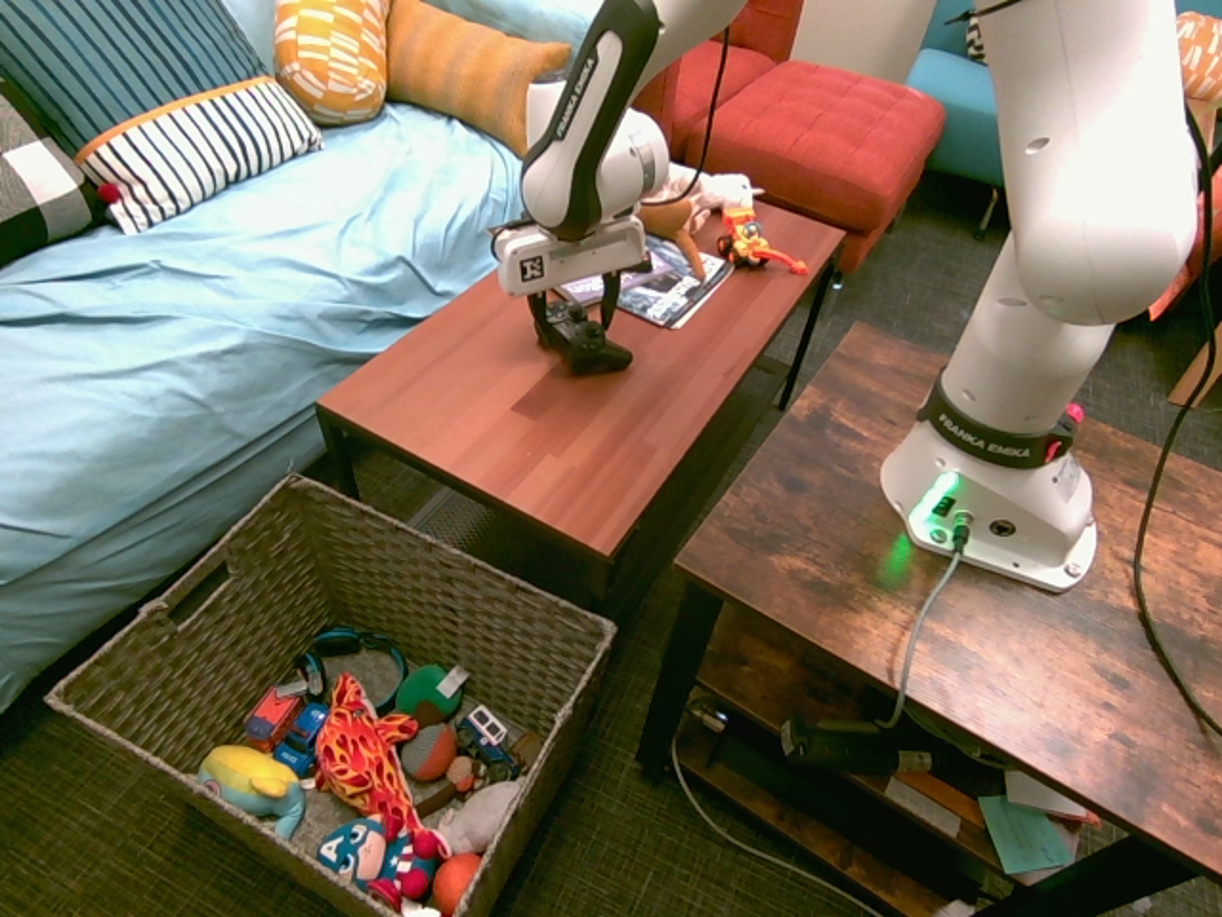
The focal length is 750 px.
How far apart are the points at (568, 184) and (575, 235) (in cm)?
5.9
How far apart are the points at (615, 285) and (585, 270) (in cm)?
6.2
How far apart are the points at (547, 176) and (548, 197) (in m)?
0.020
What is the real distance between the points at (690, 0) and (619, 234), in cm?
36.5
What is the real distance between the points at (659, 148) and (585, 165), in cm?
12.6
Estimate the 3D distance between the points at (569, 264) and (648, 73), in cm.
33.0
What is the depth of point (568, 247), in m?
0.949
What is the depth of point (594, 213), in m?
0.757
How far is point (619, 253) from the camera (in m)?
0.985
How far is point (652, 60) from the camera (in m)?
0.646
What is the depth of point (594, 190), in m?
0.739
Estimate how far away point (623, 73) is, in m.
0.654
